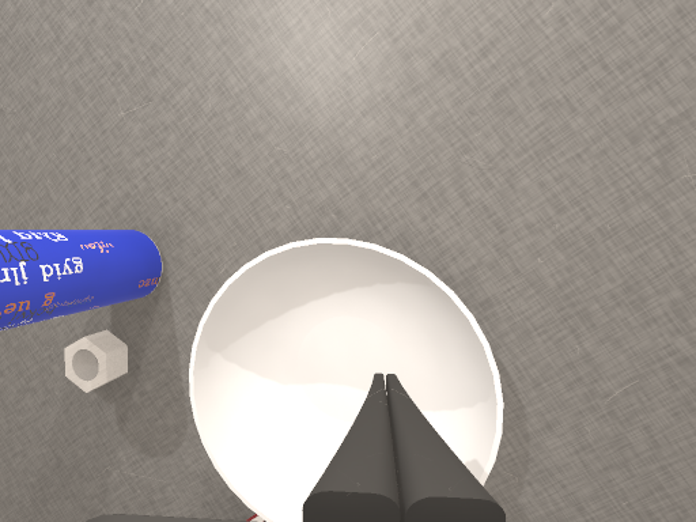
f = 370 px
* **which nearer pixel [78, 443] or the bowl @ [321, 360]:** bowl @ [321, 360]
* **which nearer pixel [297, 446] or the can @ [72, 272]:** can @ [72, 272]
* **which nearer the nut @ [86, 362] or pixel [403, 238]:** pixel [403, 238]
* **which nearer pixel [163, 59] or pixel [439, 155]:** pixel [439, 155]
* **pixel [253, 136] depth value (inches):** 10.2
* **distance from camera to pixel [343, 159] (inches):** 9.7
